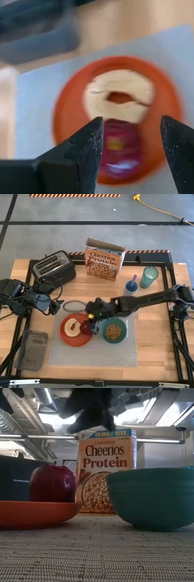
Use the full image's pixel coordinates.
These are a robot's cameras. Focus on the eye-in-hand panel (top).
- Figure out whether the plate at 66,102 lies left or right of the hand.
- left
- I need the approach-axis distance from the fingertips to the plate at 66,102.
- ~18.0 centimeters
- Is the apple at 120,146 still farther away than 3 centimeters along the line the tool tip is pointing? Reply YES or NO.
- YES
